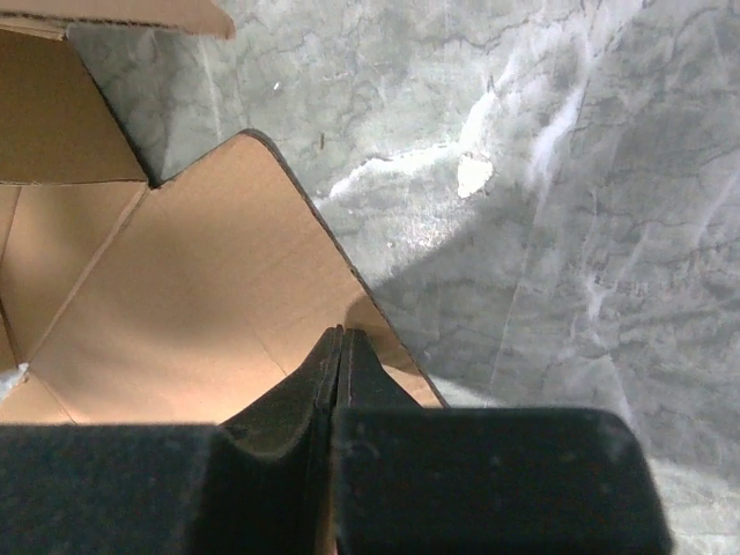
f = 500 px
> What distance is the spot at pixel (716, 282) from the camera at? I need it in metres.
Somewhere near 0.091 metres.
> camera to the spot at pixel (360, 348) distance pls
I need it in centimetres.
Roughly 12.0 centimetres from the viewpoint.
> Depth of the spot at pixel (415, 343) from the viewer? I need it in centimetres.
Close to 14.2 centimetres.
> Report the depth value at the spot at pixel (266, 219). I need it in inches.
Approximately 6.0 inches.
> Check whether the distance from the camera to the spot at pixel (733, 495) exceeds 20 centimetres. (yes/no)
no
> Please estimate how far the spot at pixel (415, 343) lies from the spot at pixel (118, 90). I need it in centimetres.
Roughly 12.9 centimetres.
